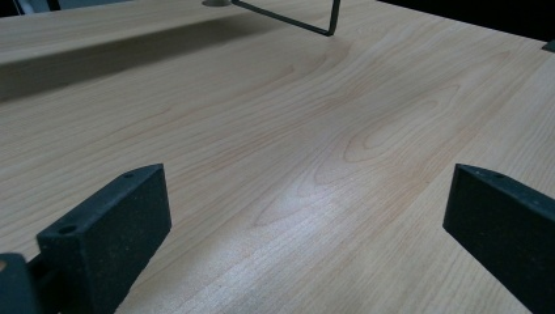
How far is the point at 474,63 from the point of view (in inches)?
9.28

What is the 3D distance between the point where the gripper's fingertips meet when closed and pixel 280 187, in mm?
14

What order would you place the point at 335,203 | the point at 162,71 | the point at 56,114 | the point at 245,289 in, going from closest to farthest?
1. the point at 245,289
2. the point at 335,203
3. the point at 56,114
4. the point at 162,71

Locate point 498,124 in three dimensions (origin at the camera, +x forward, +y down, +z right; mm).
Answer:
(169, -20, 132)

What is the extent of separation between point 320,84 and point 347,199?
101 mm

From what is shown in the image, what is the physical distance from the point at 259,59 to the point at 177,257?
0.165m

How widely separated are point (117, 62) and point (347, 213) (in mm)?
191

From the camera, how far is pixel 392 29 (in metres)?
0.290

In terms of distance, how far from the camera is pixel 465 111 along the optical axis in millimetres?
178

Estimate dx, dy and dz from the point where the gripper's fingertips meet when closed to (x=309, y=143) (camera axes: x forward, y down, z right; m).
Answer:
(0.033, -0.015, 0.007)

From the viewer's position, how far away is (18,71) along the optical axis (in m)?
0.185

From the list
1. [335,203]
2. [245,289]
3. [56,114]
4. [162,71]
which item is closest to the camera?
[245,289]

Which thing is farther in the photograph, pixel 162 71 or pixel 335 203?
pixel 162 71

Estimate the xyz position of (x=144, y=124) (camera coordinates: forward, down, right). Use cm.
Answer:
(15.0, -1.7, -7.0)

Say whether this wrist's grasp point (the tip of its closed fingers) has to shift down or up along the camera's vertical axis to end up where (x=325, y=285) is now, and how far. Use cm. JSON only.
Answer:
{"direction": "down", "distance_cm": 3.4}

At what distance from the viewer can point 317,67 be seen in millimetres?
214

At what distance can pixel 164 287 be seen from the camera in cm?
8.9

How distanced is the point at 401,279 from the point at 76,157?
144 mm

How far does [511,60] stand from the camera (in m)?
0.244

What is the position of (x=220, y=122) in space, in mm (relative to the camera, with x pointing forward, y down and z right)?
(156, -19, -31)

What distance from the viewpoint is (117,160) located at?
13.0 centimetres

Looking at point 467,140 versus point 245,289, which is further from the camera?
point 467,140

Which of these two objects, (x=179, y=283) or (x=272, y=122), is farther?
(x=272, y=122)

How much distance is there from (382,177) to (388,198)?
13mm

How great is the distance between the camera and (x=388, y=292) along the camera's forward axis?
0.092 metres

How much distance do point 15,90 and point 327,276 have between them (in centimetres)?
20.4

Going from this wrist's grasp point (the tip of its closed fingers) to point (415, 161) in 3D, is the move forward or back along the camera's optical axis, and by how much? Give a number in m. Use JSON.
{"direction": "forward", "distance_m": 0.027}
